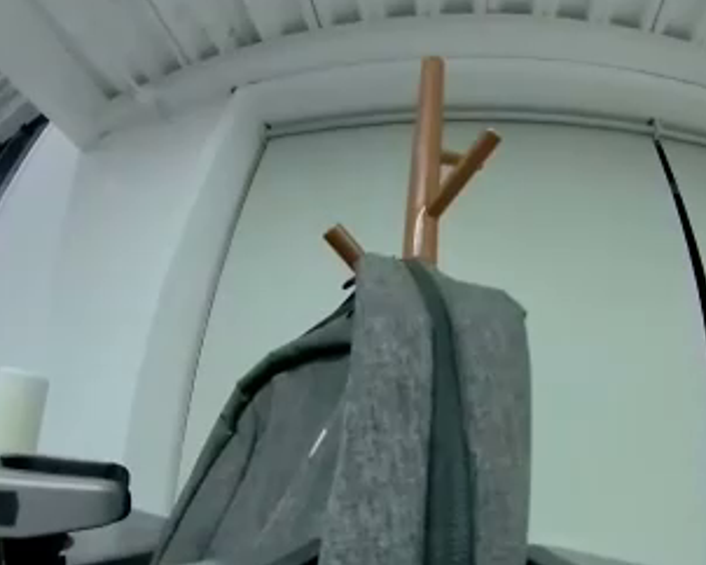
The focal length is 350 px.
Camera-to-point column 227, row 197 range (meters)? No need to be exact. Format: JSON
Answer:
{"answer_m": 1.5}
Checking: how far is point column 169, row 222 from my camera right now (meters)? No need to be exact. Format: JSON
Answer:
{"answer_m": 1.3}
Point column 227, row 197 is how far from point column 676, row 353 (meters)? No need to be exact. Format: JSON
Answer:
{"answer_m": 1.7}
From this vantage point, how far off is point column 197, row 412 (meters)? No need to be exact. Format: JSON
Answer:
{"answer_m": 1.1}
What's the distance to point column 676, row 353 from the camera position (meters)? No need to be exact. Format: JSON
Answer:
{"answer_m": 0.8}
